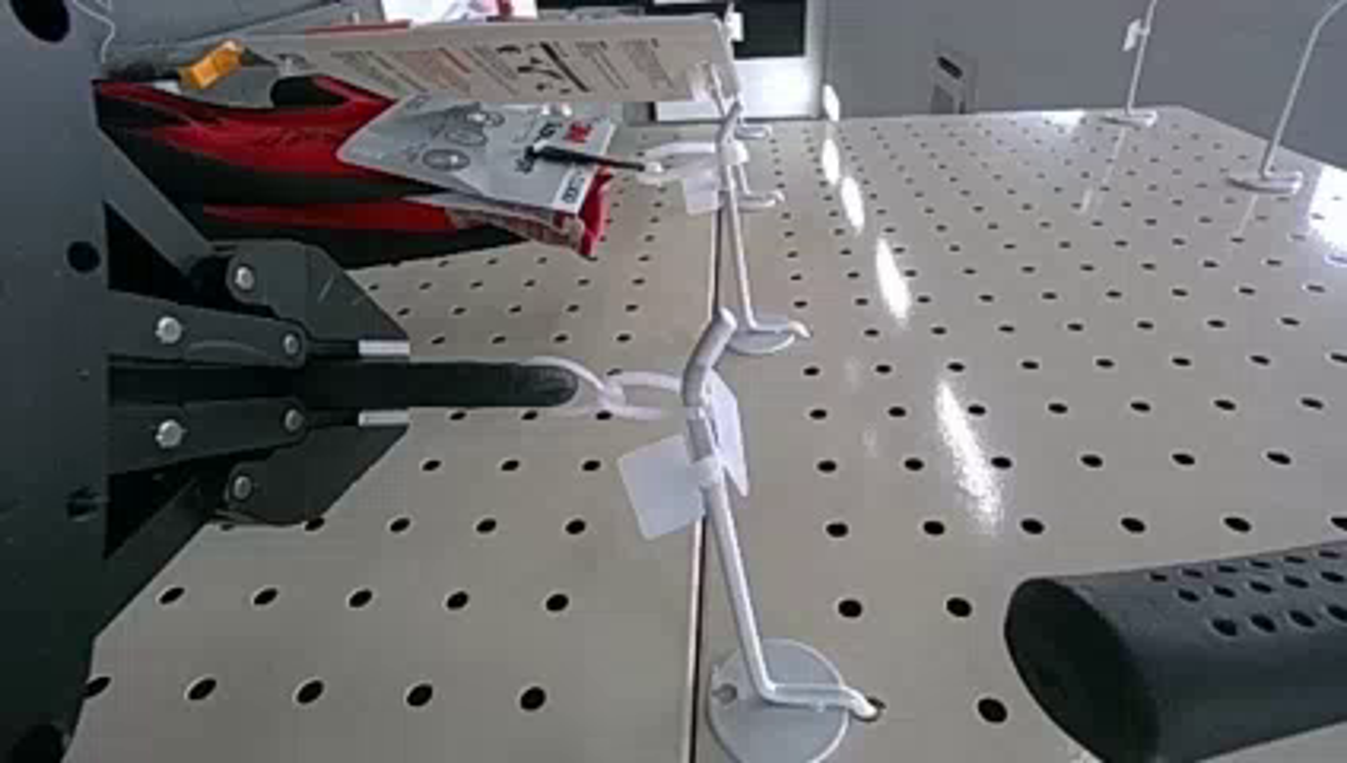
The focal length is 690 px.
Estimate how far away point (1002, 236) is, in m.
0.377
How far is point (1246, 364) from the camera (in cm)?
26.4
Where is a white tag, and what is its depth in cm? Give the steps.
Pixel: (662, 478)
Endpoints: (629, 499), (701, 473)
Size in pixels = √((701 − 629)² + (499 − 473)²) = 77 px
True size ≈ 1.4 cm
Distance = focal length × true size / size in pixels = 690 × 1.4 / 77 = 12.5 cm
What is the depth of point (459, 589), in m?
0.200
